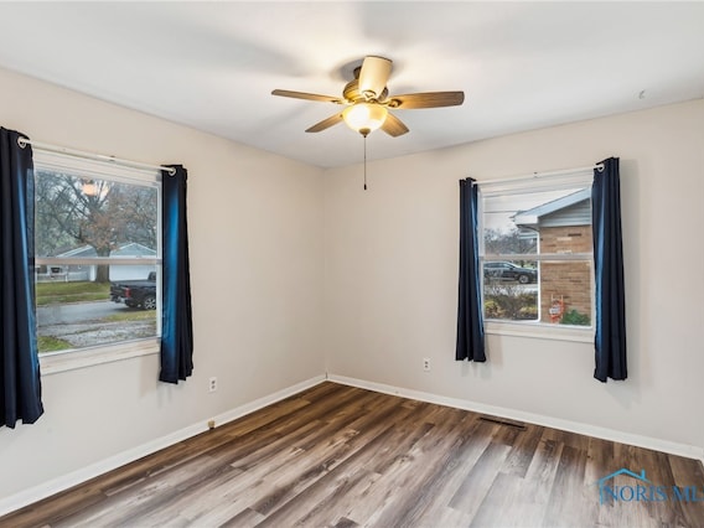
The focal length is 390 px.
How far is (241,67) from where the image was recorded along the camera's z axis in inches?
88.3

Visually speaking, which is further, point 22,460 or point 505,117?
point 505,117

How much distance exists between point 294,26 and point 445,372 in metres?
3.26

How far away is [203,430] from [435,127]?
10.6 feet

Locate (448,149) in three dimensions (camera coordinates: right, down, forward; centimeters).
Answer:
(94, -113, 388)

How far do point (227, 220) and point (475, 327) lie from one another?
2473 mm

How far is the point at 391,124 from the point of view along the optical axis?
255cm

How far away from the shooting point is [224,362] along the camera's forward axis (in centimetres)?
349

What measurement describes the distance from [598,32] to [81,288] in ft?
11.1

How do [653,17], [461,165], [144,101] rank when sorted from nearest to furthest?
[653,17] → [144,101] → [461,165]

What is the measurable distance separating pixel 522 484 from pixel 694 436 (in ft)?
4.61

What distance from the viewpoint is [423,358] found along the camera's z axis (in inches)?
159

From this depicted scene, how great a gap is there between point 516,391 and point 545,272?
110 cm

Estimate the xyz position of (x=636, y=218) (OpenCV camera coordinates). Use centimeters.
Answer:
(215, -34, 304)

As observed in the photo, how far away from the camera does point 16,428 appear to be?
2192 millimetres

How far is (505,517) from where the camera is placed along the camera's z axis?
221 centimetres

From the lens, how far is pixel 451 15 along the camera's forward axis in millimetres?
1812

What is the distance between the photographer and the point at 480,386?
3732 mm

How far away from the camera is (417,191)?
4.06 meters

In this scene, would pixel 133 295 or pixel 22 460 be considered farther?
pixel 133 295

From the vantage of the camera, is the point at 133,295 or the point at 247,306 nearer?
the point at 133,295

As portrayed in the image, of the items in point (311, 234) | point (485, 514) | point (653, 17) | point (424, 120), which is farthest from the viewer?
point (311, 234)

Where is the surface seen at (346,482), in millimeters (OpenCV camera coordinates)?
(-41, 1420, 2516)
